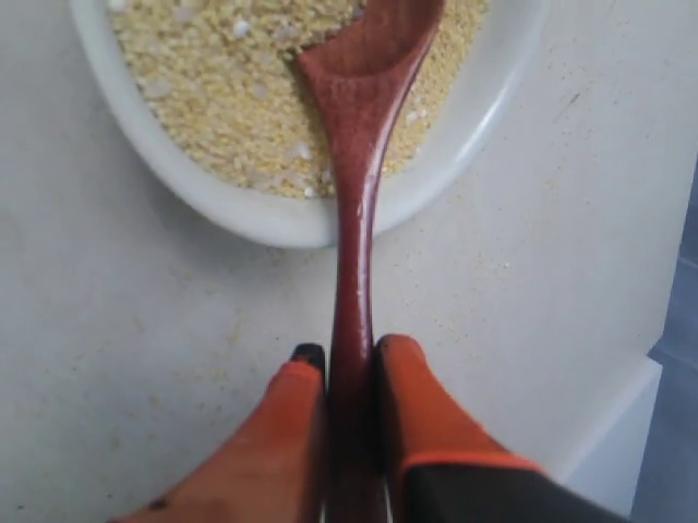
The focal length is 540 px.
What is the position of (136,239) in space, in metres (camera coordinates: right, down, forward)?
(-0.064, 0.000, 0.163)

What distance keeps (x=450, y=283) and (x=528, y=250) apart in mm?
74

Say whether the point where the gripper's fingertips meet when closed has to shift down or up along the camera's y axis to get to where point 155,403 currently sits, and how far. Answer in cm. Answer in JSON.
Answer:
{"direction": "down", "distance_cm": 2.5}

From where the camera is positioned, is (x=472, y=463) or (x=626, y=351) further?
(x=626, y=351)

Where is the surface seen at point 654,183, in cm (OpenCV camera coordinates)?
(24.5, -4.5, 43.3)

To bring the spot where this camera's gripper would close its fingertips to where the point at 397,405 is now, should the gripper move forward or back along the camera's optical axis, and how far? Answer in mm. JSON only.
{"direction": "back", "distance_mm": 30}

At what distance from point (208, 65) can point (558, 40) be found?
21.9cm

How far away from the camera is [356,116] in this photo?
0.118m

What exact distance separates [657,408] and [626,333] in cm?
44.7

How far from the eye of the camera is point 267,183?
0.128 meters

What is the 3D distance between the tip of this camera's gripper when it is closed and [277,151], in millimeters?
58

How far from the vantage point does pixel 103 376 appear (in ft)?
0.573

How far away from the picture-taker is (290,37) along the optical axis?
0.392 feet

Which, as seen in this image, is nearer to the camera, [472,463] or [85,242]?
[472,463]

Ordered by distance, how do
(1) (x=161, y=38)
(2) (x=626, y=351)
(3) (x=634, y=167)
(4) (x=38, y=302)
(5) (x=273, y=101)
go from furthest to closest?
(2) (x=626, y=351), (3) (x=634, y=167), (4) (x=38, y=302), (5) (x=273, y=101), (1) (x=161, y=38)

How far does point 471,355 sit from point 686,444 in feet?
2.509

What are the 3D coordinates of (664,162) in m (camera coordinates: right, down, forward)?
(0.249, -0.060, 0.427)

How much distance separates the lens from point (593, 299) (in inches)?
17.61

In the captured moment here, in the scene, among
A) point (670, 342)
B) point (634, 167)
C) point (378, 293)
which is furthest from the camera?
point (670, 342)

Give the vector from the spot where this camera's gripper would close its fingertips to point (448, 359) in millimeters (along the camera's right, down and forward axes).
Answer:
(60, 39, 206)

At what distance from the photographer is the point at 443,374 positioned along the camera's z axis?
32.9 centimetres

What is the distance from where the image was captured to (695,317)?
0.747 meters

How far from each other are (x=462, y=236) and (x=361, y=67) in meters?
0.176

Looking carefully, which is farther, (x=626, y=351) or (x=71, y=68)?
(x=626, y=351)

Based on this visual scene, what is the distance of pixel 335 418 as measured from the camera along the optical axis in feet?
0.356

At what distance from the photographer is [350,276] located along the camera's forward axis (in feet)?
0.371

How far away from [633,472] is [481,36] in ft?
3.042
